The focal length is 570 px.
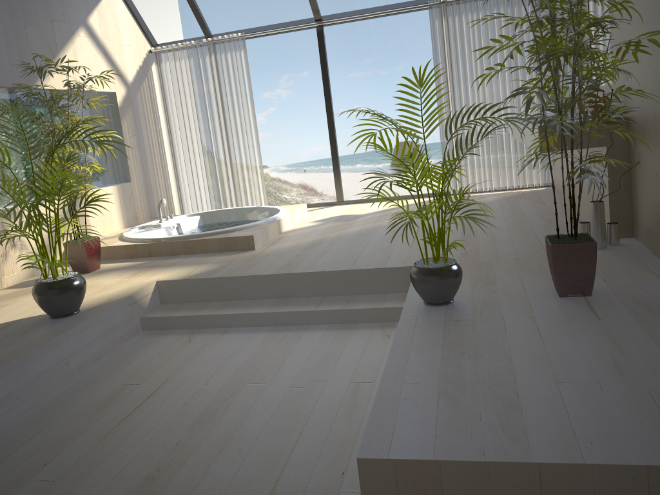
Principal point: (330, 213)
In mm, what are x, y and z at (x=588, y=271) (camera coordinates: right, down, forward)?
(1200, 271, 2646)

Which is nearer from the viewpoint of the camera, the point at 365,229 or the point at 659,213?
the point at 659,213

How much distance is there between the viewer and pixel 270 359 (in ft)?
10.1

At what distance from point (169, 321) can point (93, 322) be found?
0.53 metres

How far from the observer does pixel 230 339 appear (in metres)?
3.46

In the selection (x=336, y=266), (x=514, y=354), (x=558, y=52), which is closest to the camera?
(x=514, y=354)

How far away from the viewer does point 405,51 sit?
16.2 m

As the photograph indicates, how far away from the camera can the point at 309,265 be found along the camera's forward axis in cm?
396

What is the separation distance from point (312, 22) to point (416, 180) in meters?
4.26

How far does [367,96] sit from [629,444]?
611 inches

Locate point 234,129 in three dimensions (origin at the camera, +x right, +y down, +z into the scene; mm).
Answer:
(-1131, -992, 6788)

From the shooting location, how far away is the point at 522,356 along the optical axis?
84.2 inches

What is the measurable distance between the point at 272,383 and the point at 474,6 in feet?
15.4

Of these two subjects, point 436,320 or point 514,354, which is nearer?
point 514,354

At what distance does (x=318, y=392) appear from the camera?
263 cm

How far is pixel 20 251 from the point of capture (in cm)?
463

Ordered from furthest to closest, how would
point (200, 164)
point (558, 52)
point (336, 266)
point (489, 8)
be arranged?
1. point (200, 164)
2. point (489, 8)
3. point (336, 266)
4. point (558, 52)

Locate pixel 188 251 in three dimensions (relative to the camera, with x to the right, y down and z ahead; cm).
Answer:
(-120, 32, 485)

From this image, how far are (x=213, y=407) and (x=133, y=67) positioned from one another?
4.91 m

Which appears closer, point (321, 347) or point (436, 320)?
point (436, 320)

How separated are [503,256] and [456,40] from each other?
10.6 ft

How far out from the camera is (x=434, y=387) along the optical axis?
6.48ft

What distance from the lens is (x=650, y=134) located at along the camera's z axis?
314cm
